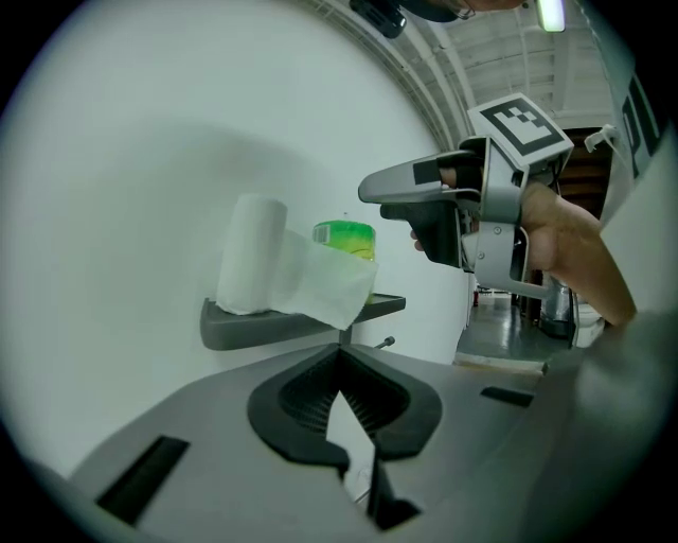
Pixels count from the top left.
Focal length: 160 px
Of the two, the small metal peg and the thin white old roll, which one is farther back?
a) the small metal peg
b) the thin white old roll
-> a)
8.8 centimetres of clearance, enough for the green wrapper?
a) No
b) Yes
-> b)
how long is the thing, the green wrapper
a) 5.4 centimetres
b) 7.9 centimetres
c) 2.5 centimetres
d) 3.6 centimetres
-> b)
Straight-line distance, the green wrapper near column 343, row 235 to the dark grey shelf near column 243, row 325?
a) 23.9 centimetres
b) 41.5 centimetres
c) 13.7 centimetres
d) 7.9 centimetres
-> c)
